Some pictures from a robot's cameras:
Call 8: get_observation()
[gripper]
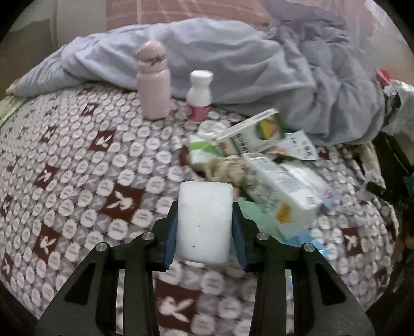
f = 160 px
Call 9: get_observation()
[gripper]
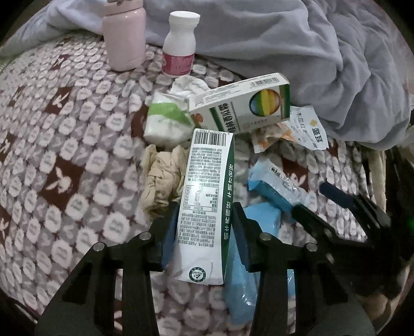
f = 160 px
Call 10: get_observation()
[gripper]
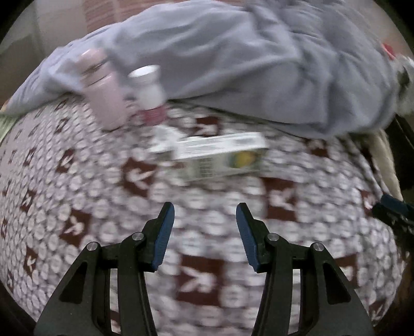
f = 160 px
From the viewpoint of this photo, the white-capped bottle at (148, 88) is 211 mm away.
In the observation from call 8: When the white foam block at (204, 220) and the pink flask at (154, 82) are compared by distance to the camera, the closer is the white foam block.
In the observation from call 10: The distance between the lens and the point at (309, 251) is 64 mm.
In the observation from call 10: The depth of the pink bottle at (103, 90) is 202 mm.
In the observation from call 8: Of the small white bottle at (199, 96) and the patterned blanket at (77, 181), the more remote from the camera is the small white bottle.
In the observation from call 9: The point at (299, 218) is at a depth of 132 mm.
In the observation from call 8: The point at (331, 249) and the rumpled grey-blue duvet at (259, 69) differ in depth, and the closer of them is the point at (331, 249).
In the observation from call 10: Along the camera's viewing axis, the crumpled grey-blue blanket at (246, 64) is 177 mm out.
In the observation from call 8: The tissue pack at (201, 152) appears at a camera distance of 244 mm.
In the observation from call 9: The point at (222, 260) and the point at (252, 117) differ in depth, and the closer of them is the point at (222, 260).
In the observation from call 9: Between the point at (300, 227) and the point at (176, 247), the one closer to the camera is the point at (176, 247).
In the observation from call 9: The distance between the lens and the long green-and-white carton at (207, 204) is 102 mm.
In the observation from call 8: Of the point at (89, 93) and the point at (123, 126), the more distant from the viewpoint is the point at (89, 93).
